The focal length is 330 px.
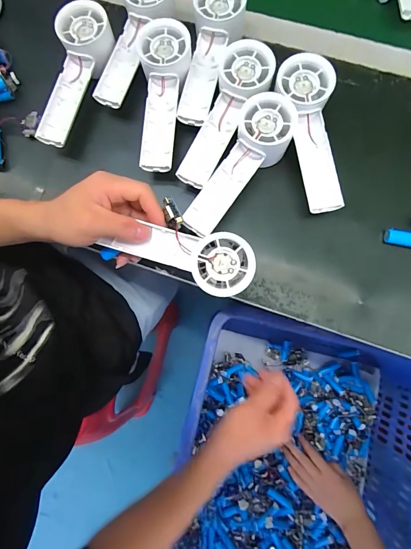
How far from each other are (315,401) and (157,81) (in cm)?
69.2

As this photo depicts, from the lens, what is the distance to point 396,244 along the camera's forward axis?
1.143ft

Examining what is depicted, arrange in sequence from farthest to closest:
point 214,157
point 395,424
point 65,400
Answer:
1. point 395,424
2. point 65,400
3. point 214,157

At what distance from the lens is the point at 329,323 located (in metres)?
0.34

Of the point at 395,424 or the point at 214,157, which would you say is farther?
the point at 395,424

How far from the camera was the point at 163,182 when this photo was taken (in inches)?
14.55

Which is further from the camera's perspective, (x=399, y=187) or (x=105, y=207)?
(x=399, y=187)

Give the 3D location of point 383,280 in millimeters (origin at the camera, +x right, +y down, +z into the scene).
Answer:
(190, 5, 357)

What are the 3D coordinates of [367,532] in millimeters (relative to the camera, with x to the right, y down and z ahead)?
(269, 425, 583)

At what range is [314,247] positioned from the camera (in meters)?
0.36

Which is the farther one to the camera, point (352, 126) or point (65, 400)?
point (65, 400)

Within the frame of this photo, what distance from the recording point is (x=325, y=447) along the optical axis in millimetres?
718

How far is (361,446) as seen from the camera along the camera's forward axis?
729 millimetres

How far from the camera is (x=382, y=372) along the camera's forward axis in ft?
2.49

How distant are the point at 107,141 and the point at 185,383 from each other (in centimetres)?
83.8

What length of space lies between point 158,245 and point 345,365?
0.63 m

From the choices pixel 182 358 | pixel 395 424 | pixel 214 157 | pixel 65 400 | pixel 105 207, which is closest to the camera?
pixel 105 207

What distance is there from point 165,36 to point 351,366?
0.73 metres

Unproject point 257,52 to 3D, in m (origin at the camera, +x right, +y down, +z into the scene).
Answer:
(0.055, -0.233, 0.332)

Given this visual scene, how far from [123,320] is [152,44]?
0.36 m

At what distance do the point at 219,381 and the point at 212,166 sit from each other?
0.53 m

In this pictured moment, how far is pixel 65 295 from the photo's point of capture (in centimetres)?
46.1

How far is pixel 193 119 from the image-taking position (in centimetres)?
35.6
